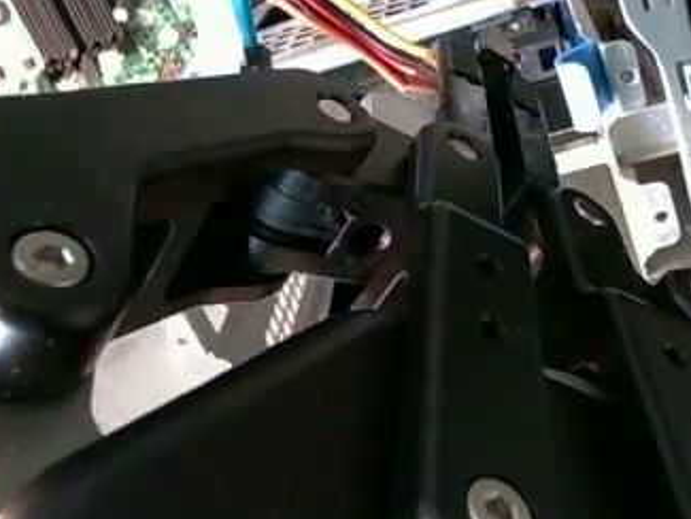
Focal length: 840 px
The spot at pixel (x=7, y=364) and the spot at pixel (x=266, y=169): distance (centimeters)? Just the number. 4.3
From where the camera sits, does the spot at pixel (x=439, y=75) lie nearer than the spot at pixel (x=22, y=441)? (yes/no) no
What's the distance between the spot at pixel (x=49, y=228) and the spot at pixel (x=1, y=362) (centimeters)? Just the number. 1.3
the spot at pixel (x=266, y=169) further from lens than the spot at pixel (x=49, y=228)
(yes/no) yes
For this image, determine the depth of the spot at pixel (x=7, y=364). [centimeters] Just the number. 7.2
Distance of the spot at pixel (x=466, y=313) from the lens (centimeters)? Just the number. 8.6
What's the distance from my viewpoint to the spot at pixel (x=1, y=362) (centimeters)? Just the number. 7.2
